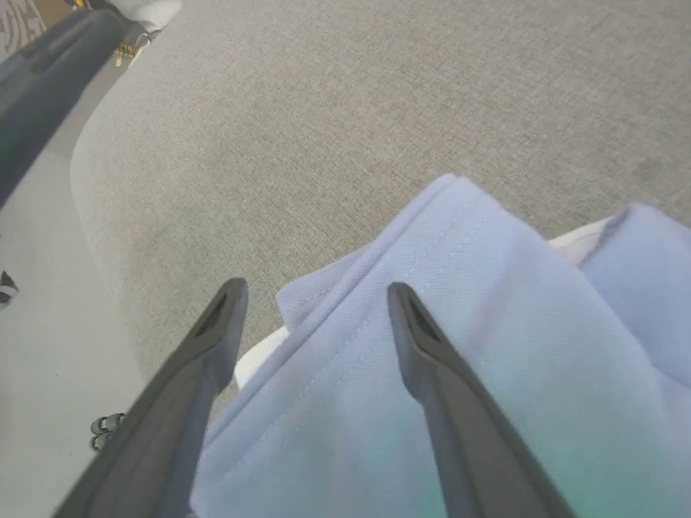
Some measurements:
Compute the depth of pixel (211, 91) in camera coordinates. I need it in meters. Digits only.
0.280
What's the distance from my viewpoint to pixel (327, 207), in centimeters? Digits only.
19.6
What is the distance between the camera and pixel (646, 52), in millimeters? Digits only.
167
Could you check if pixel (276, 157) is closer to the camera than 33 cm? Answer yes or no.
Yes.
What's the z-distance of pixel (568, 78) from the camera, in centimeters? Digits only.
17.4
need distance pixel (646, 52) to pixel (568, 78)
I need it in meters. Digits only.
0.032
